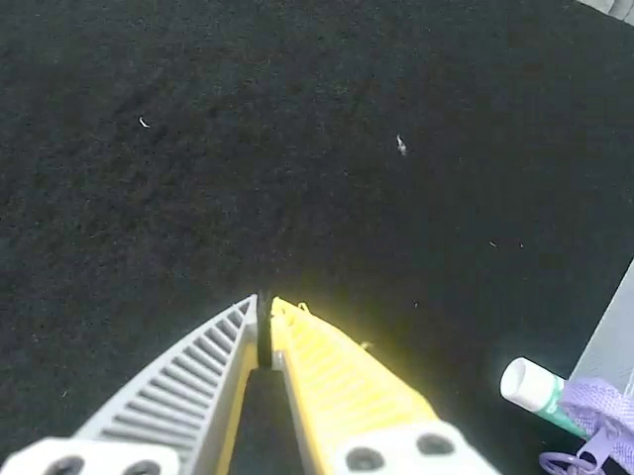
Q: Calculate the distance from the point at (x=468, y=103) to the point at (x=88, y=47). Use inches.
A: 8.8 inches.
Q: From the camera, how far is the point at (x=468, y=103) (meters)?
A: 0.275 meters.
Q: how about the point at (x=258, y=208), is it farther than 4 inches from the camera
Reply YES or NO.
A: YES.
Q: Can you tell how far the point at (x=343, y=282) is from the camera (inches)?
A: 8.7 inches.
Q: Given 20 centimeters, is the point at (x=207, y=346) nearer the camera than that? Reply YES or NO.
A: YES.
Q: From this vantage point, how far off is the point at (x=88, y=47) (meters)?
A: 0.257 meters.
